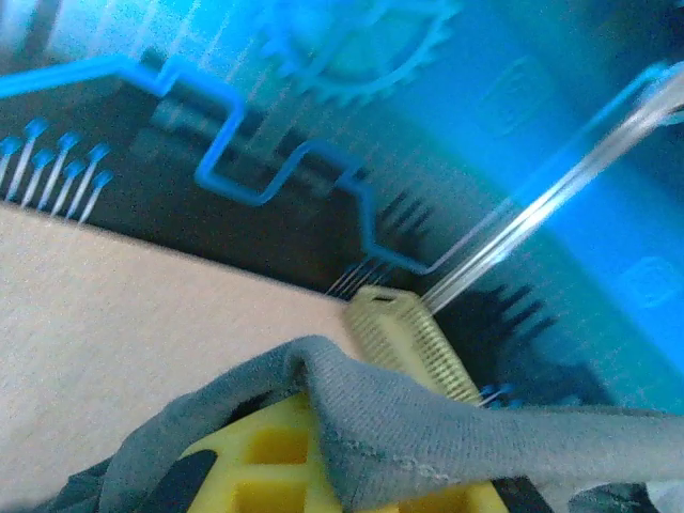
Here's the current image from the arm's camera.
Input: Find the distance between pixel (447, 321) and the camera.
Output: 40.8 inches
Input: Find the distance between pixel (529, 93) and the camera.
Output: 28.3 inches
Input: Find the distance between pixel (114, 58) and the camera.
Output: 19.5 inches
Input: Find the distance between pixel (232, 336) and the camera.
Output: 26.3 inches
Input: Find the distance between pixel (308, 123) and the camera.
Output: 25.1 inches
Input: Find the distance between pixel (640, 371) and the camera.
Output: 28.2 inches
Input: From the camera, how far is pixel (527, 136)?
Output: 31.0 inches
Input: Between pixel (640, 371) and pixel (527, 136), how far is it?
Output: 18.3 inches
